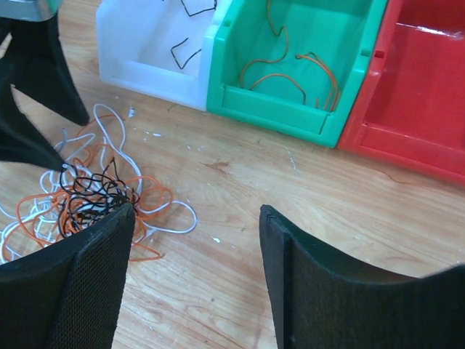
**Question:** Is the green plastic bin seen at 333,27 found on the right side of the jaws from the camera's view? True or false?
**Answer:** true

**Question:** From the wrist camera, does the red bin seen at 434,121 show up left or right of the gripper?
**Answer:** right

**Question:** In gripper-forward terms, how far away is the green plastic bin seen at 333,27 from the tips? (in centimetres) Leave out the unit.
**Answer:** 25.3

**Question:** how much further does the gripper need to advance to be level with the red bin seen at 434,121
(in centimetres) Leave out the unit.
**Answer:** 14.0

